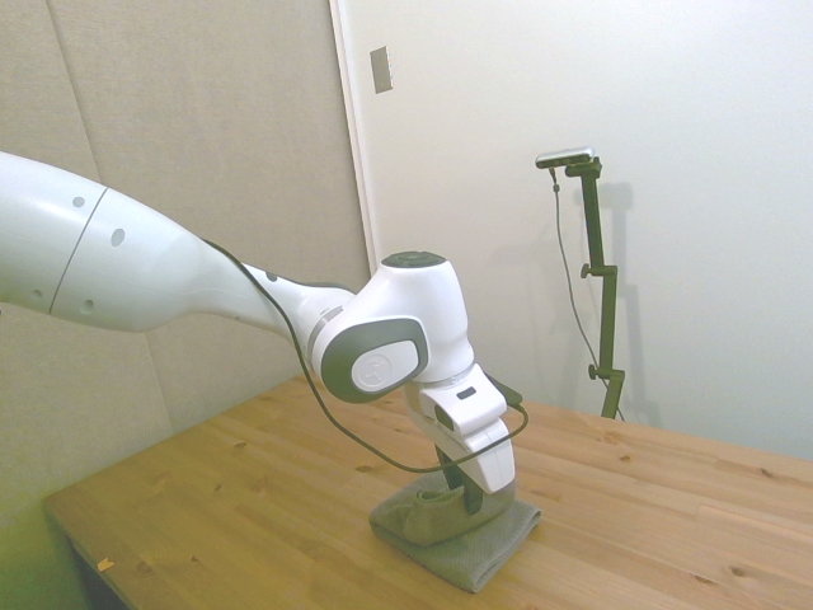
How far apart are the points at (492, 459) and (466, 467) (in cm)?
5.6
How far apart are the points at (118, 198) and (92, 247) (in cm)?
4.8
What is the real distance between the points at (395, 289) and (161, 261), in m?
0.21
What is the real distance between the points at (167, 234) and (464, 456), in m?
0.38
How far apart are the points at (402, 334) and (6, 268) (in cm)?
30.7
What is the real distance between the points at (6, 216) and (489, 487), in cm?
47.2
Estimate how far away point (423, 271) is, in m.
0.50
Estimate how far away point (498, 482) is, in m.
0.53
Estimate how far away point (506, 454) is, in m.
0.52
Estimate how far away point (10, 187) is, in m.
0.34
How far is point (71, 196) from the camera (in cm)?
36.0
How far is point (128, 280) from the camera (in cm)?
37.1
